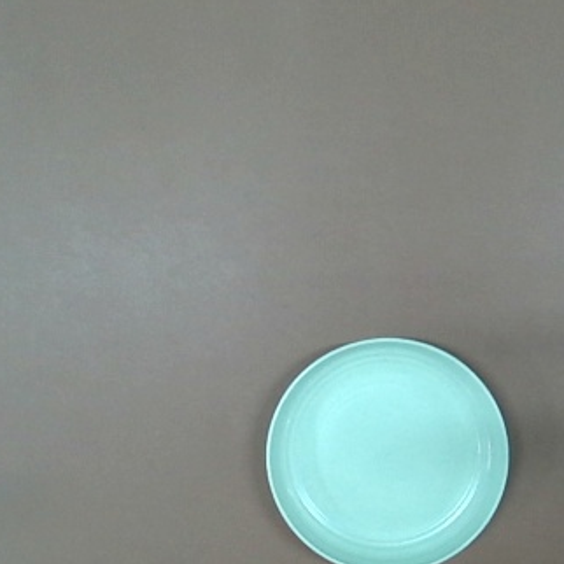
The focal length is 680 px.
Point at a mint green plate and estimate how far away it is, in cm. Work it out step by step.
Position in the image: (387, 456)
Edge pixels: (265, 457), (508, 457)
Apparent span = 508 - 265 = 243 px
Physical span ≈ 20.2 cm
Depth = focal length · physical span / apparent span = 680 · 20.2 / 243 = 56.5 cm
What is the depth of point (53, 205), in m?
0.565
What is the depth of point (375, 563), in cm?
58.1
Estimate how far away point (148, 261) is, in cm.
57.1
